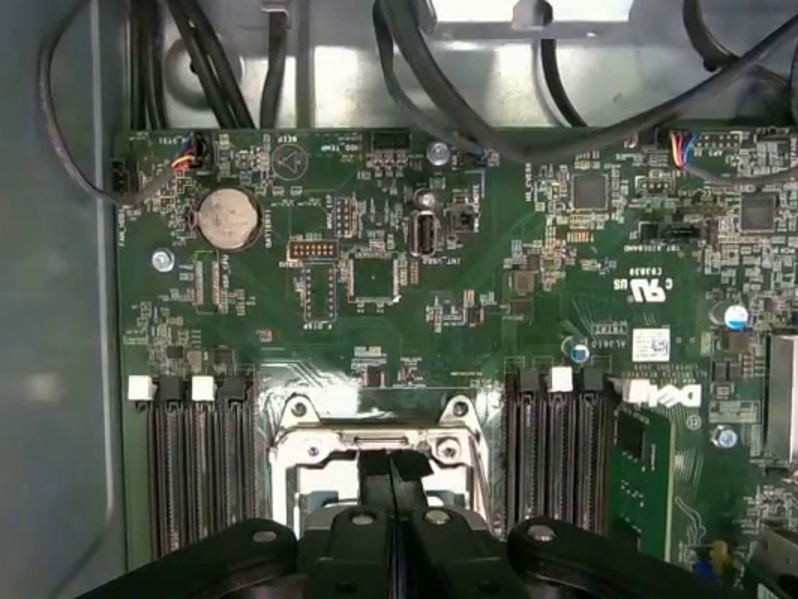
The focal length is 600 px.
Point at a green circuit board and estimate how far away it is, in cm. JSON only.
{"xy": [362, 269], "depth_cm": 20.4}
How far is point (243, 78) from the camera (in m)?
0.217
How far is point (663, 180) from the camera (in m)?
0.202
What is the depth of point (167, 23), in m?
0.215
